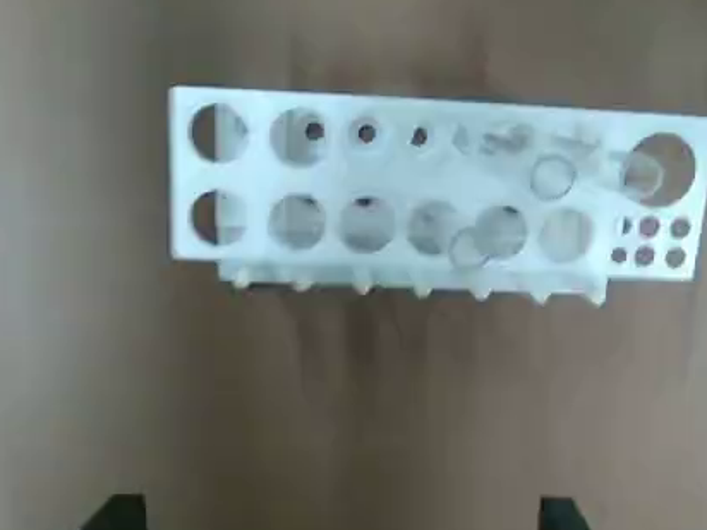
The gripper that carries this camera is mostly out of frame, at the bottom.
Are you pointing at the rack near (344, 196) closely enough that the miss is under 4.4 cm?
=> nope
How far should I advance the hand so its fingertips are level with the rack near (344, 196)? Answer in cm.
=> about 12.5 cm
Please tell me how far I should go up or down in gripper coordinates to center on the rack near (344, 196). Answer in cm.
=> 7.4 cm up
